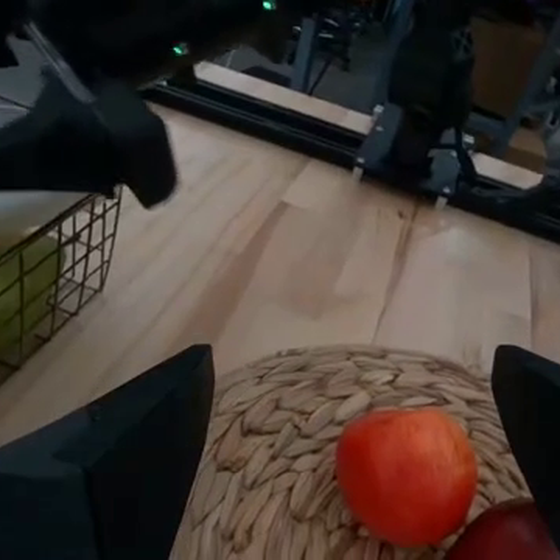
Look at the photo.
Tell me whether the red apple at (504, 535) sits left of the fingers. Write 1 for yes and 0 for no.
0
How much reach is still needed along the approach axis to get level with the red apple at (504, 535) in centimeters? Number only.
8
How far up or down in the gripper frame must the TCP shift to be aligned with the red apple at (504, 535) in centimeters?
down: 13
